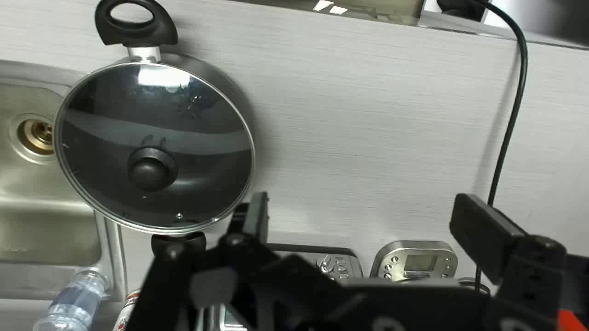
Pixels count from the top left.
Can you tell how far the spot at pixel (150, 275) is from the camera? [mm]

~97 mm

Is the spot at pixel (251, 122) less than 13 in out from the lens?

no

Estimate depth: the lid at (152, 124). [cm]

~40.1 cm

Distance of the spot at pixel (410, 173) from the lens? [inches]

~23.2 in

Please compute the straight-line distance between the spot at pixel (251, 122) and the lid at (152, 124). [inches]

~4.8 in

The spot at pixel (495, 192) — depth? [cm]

~61.1 cm

